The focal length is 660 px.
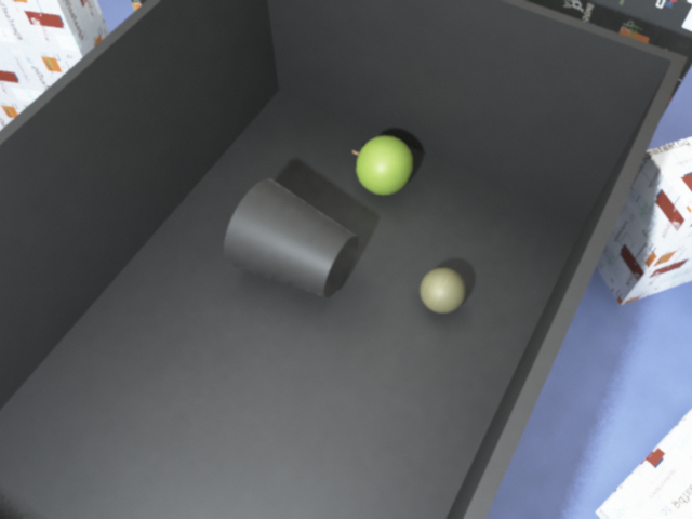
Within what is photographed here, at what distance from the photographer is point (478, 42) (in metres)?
0.58

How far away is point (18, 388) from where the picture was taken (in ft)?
1.95

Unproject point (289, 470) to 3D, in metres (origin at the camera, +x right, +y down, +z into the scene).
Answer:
(-0.048, 0.178, 0.553)

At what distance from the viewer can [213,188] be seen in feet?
2.32

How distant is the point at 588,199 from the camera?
0.66 m

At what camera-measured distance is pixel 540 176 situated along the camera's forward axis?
66.6cm

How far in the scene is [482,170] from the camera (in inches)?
27.69

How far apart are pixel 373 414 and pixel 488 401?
0.10 metres

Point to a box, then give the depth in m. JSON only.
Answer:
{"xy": [687, 211], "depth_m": 0.505}

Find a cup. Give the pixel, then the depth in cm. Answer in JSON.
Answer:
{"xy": [289, 240], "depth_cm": 57.9}

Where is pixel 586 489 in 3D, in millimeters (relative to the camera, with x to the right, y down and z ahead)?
(201, 192, 546)

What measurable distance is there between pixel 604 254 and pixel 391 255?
20.7cm

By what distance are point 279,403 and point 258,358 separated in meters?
0.05

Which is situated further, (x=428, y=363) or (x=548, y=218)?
(x=548, y=218)

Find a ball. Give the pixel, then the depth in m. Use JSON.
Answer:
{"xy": [442, 290], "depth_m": 0.596}

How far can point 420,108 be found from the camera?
2.233 ft

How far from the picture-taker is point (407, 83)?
66.3 centimetres

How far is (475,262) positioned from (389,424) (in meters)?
0.19

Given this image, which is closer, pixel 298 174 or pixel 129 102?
pixel 129 102
